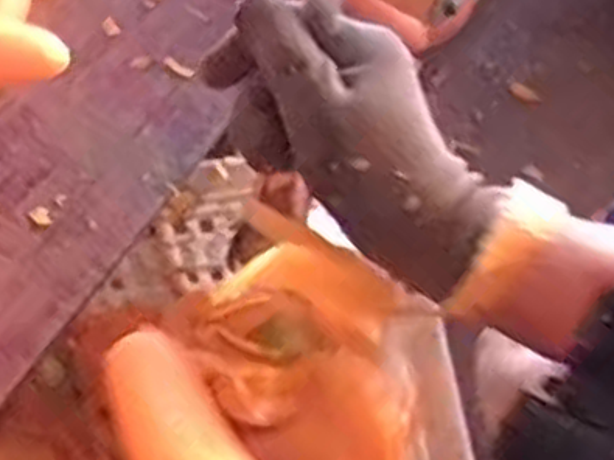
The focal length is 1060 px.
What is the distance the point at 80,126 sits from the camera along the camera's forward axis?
534 mm

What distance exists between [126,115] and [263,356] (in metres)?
0.220

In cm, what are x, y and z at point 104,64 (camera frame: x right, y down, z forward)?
(-10.8, -8.8, 55.5)

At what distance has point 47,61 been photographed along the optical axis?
0.499 m

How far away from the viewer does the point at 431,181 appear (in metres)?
0.413

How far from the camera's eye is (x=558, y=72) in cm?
98.7

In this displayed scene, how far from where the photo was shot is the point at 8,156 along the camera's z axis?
1.731 feet

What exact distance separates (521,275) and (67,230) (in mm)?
222

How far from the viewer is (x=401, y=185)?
0.409m

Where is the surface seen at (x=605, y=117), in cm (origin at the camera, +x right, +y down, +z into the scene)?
(26.6, -10.3, 97.3)

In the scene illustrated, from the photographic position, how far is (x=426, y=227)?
41.0 centimetres

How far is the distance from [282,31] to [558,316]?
0.499 ft

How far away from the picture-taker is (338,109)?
41.3 centimetres

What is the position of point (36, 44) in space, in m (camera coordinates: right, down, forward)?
(-0.129, -0.089, 0.495)

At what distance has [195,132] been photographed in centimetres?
53.5
